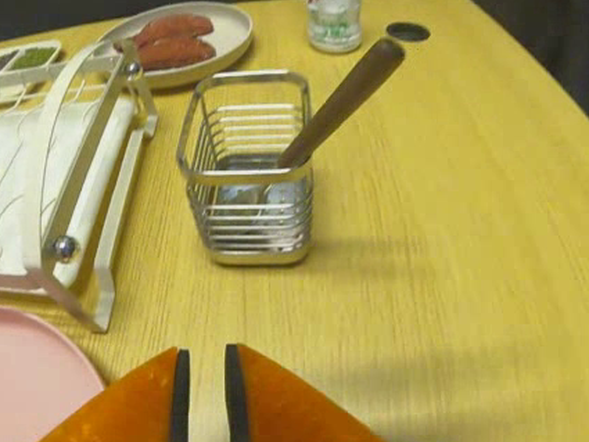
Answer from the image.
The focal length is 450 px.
> how far away is the spot at pixel 356,193 from the camera in this shot
33.0 cm
> Is the brown-handled spoon at 344,94 at a shallower depth than the spot at pixel 78,69? Write 1 for yes and 0 for no.
1
> Please report the distance between the lens and the wooden table at 482,284.
26.6 cm
> Which one's further back, the spot at pixel 520,424 or the spot at pixel 13,22?
The spot at pixel 13,22
> Which of the two, the spot at pixel 359,42 or the spot at pixel 247,374, is further from the camera?
The spot at pixel 359,42
